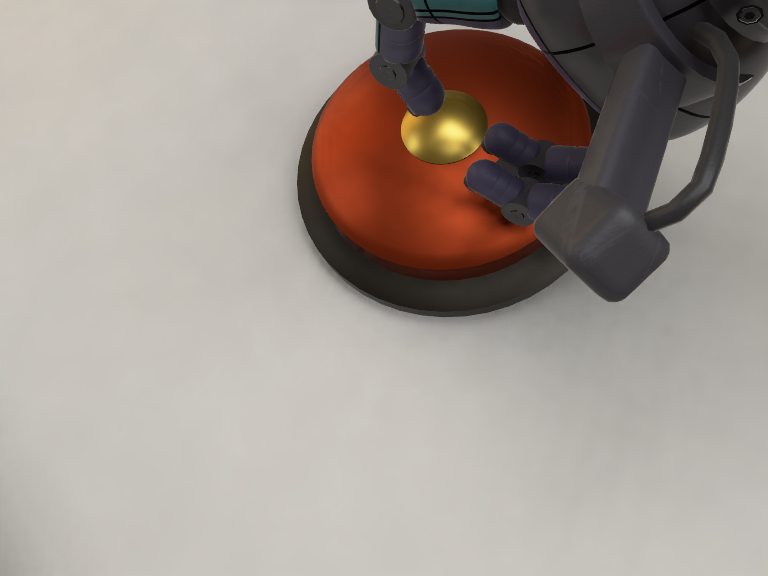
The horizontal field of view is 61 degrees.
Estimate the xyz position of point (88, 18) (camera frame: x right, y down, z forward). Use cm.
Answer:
(-14.4, -13.2, 31.7)

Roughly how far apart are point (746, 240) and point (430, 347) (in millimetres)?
113

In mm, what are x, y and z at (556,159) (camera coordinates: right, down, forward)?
(52, -38, 194)

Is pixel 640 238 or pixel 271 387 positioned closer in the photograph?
pixel 640 238

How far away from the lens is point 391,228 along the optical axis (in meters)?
0.22

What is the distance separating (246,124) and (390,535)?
175mm

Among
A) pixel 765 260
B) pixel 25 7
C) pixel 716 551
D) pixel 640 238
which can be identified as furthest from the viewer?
pixel 25 7

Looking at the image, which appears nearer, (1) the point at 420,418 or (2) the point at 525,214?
(2) the point at 525,214

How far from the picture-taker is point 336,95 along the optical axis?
0.24 meters

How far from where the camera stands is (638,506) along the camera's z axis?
198mm

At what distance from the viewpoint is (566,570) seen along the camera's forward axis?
0.20 meters

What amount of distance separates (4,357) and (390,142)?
0.17 meters

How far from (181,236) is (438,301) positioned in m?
0.11

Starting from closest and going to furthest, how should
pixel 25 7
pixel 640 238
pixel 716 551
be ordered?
pixel 640 238 → pixel 716 551 → pixel 25 7

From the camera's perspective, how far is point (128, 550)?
221 mm

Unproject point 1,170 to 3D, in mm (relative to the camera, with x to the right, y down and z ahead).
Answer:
(-172, -53, 292)

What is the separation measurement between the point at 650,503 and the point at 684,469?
15mm

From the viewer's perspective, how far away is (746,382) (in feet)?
0.67

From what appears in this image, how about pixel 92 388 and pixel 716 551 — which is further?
pixel 92 388

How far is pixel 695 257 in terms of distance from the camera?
22.2cm

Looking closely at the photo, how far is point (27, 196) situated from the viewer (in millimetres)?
284

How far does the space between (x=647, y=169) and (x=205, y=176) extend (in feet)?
0.66

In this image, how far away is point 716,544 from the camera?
0.19 m
